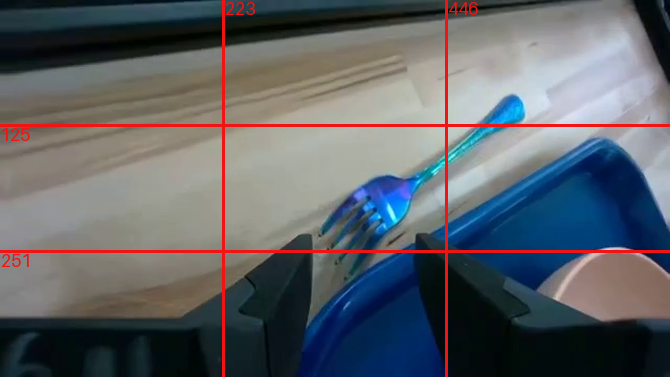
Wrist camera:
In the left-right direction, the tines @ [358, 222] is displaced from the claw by 0.1 centimeters left.
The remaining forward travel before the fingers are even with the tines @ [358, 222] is 3.9 centimeters.
